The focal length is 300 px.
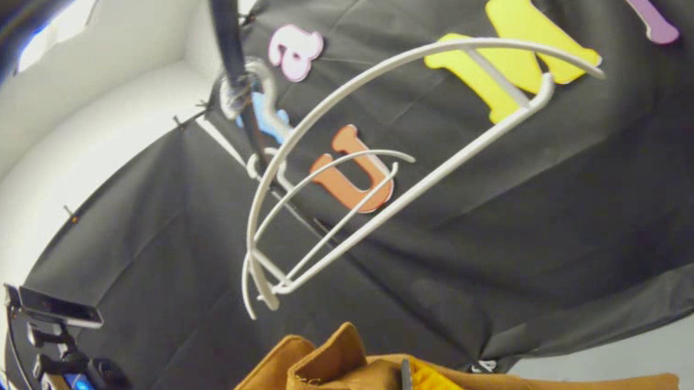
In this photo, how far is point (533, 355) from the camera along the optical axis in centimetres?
104.8

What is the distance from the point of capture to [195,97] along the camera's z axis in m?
1.874

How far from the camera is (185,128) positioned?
1.259 metres

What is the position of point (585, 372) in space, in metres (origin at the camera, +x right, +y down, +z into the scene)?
(1.021, 0.827, 0.714)

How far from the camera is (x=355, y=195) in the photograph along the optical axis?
1078mm

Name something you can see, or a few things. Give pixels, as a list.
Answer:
- brown garment (352,384)

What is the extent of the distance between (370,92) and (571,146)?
59.4 cm

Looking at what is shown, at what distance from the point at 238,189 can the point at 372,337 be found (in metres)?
0.905

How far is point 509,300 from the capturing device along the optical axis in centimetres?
96.7

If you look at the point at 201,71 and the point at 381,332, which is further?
the point at 201,71

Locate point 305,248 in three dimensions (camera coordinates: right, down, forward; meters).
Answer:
(-0.159, 0.227, 1.087)

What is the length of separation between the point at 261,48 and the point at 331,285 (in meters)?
1.057

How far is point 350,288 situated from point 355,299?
0.057 meters

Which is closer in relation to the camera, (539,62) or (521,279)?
(539,62)

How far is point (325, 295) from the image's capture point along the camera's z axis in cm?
106.4

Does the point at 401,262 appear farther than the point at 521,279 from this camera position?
Yes

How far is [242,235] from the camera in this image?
3.826ft

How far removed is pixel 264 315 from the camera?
1176mm
